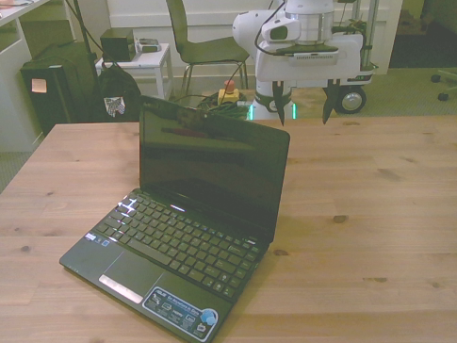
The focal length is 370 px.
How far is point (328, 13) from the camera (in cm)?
64.8
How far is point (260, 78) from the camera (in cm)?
71.1
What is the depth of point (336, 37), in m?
0.68
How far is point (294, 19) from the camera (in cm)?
64.5
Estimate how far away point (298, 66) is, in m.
0.70
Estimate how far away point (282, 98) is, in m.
0.73
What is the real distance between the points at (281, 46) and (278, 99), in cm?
10.9
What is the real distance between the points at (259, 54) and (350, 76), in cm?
18.0
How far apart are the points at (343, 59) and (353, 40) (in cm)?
3.7
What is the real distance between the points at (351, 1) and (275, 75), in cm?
20.9
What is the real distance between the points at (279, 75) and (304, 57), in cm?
5.8
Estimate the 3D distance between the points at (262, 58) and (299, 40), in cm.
7.4
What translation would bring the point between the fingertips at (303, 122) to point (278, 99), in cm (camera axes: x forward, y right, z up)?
-3.2, -5.8, 4.3
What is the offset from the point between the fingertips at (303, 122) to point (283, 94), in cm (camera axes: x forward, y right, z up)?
-3.7, -4.9, 5.1
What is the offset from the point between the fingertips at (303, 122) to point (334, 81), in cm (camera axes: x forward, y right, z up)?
-5.5, 4.8, 7.4
